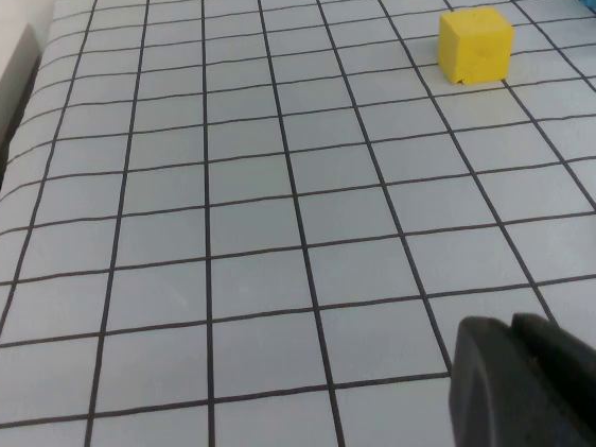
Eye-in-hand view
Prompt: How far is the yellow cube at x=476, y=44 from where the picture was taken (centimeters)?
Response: 42.4 centimeters

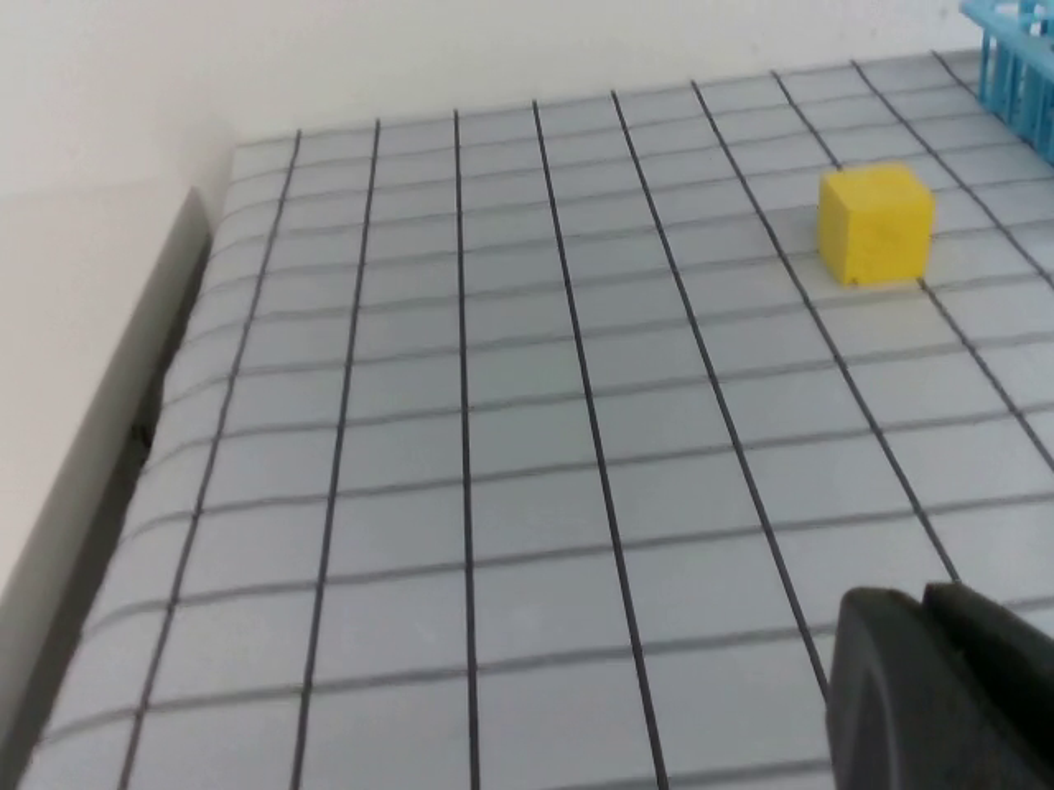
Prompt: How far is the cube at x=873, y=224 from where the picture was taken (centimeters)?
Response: 43.1 centimeters

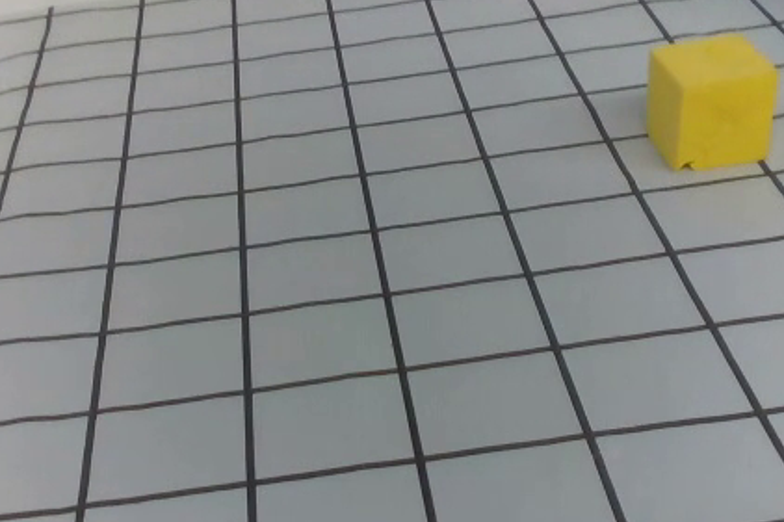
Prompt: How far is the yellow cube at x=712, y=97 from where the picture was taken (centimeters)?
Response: 42.4 centimeters

